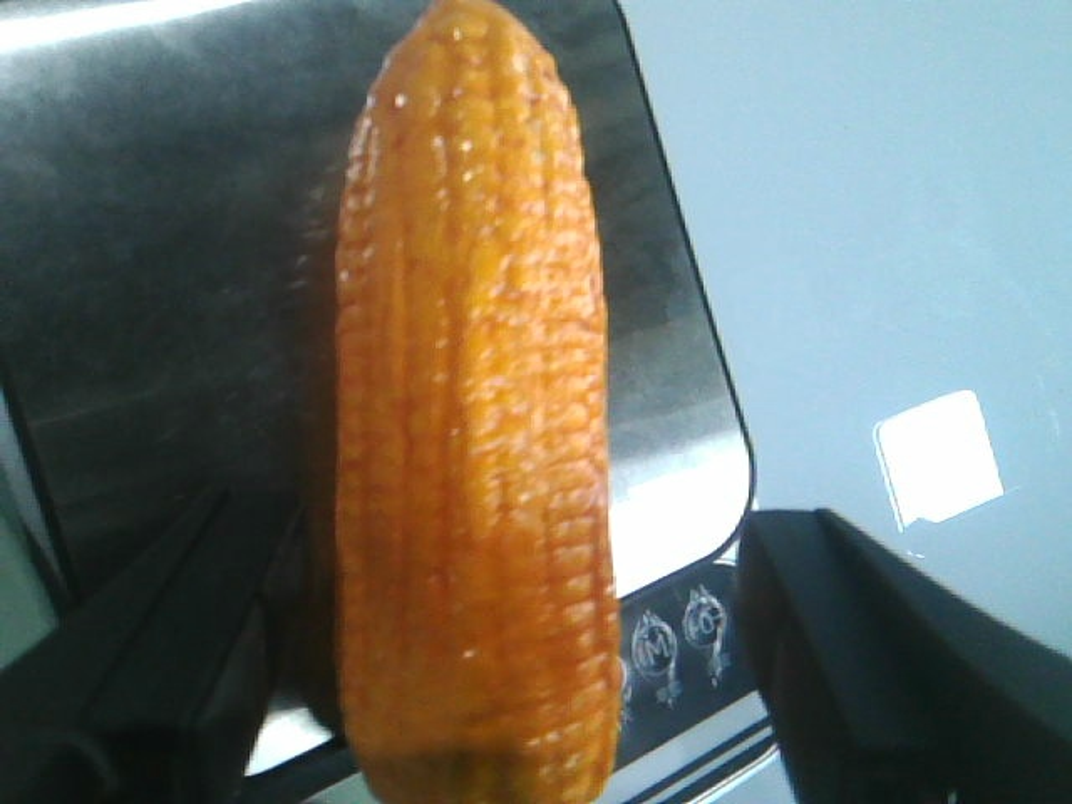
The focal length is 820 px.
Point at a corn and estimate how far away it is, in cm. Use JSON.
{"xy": [478, 635], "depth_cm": 11.3}
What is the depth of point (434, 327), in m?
0.118
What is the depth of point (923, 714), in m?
0.076
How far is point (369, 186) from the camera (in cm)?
12.4
